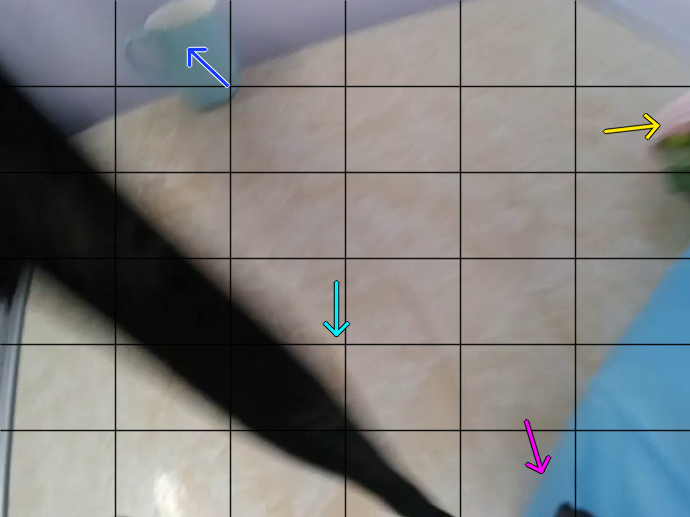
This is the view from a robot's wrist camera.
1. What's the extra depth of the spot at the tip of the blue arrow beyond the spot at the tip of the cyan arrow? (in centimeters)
About 17.9 centimeters
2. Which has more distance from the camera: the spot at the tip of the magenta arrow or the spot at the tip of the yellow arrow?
The spot at the tip of the yellow arrow
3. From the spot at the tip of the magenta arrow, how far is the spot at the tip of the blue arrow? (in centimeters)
About 49.7 centimeters
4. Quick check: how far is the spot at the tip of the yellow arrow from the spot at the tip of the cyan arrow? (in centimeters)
About 34.2 centimeters
